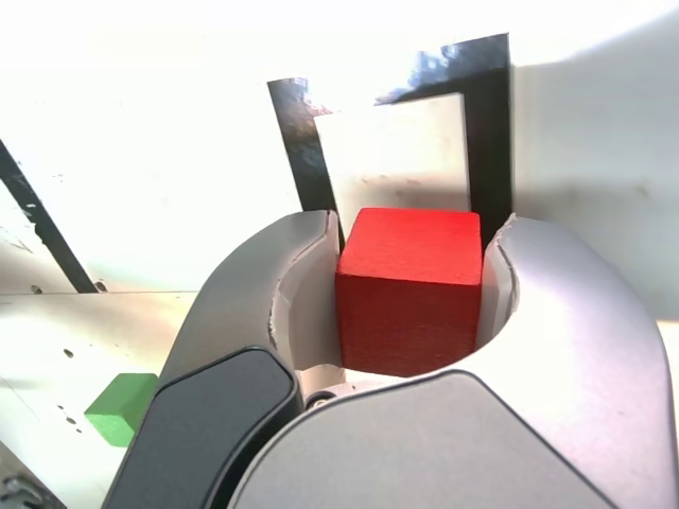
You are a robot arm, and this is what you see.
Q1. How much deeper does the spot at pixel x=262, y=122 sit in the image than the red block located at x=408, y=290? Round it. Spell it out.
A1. seven centimetres

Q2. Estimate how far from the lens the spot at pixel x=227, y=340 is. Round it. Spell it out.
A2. eight centimetres

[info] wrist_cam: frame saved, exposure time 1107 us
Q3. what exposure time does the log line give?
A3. 1107 us

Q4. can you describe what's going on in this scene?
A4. a gripper with grey jaws has a red block between them, above a bright white surface marked with black strips. a green block sits off to the lower left, and part of the surface is washed out by strong light.

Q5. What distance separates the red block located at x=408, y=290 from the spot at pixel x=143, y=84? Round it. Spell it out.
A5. sixteen centimetres

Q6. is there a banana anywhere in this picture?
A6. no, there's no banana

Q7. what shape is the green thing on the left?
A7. it's a block that looks like a cube.

